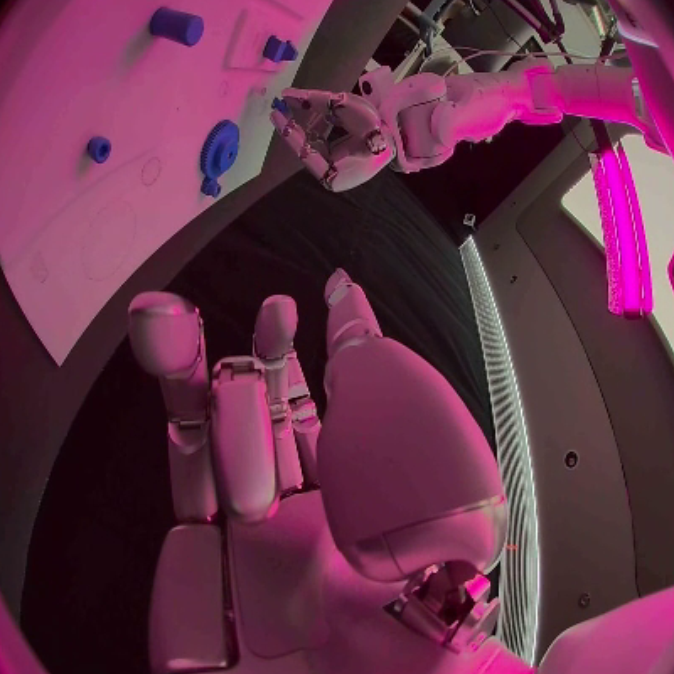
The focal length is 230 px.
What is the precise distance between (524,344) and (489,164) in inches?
76.34

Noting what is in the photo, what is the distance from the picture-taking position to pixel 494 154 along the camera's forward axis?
208.1 cm

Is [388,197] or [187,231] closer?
[187,231]

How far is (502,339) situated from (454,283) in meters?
0.634

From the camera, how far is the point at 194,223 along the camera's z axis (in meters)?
0.292

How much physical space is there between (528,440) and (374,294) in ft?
4.542

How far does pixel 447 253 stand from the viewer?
2.267 meters

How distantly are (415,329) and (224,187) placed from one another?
117.9 cm

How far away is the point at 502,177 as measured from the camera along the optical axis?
2.210 m

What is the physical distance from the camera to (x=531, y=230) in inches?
70.00

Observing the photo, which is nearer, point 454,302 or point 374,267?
point 374,267

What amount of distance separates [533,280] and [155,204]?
8.117ft

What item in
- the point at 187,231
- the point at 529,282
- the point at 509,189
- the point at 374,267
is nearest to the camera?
the point at 187,231

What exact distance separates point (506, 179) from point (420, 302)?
235.7 cm

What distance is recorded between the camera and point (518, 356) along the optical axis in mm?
1525

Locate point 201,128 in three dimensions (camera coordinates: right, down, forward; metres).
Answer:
(-0.140, -0.174, 0.175)

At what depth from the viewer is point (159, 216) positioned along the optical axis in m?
0.191

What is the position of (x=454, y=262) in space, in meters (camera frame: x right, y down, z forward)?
(1.325, -0.699, 2.329)

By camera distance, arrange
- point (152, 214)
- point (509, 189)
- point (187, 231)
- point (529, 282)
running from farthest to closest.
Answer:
point (509, 189) > point (529, 282) > point (187, 231) > point (152, 214)

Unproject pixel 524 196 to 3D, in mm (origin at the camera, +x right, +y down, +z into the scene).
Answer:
(2273, -1426, 2009)

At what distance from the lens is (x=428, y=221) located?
2.302m

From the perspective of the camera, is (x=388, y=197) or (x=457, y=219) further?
(x=457, y=219)

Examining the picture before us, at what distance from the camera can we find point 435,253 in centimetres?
200.2
